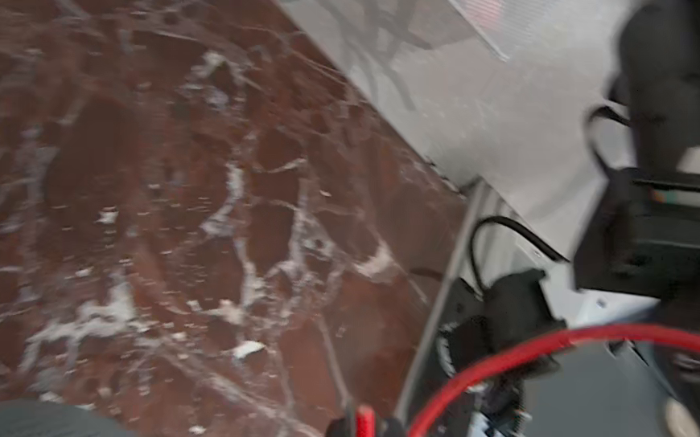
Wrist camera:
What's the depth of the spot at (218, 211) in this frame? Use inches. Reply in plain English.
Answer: The spot at (218, 211) is at a depth of 21.1 inches.
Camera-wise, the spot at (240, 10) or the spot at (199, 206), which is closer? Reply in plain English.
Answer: Looking at the spot at (240, 10) and the spot at (199, 206), what sits nearer the lens is the spot at (199, 206).
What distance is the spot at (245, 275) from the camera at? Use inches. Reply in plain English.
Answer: The spot at (245, 275) has a depth from the camera of 20.6 inches.
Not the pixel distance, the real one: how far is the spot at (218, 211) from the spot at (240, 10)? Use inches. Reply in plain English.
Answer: The spot at (218, 211) and the spot at (240, 10) sit about 11.6 inches from each other.
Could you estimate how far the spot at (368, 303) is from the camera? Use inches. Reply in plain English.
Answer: The estimated depth of the spot at (368, 303) from the camera is 23.6 inches.
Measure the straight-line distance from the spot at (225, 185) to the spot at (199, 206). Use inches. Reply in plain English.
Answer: A string stretched from the spot at (225, 185) to the spot at (199, 206) would measure 1.6 inches.
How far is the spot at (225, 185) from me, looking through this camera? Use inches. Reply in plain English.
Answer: The spot at (225, 185) sits 21.8 inches from the camera.
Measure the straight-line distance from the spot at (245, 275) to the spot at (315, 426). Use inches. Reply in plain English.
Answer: The spot at (245, 275) and the spot at (315, 426) sit about 5.4 inches from each other.
